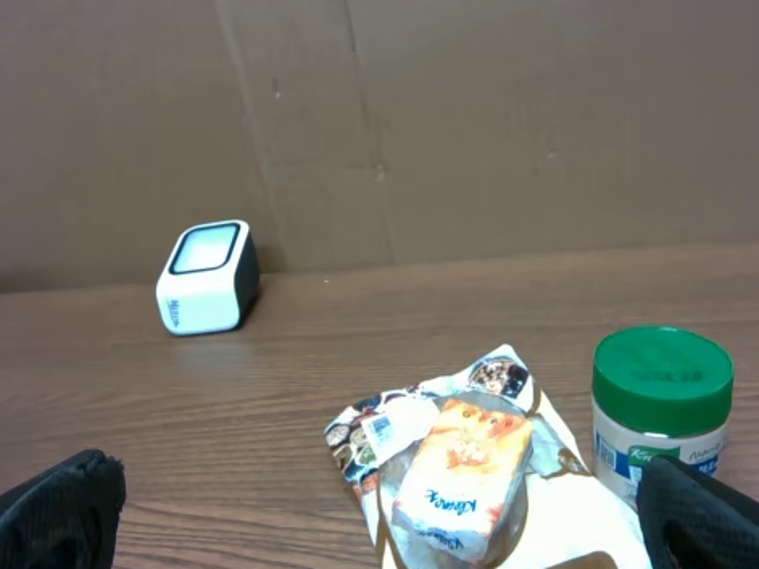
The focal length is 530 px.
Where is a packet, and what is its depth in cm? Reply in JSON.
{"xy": [500, 513], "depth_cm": 23.9}
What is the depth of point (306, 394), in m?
0.438
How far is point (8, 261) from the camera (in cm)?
81.7
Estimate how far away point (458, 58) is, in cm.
53.1
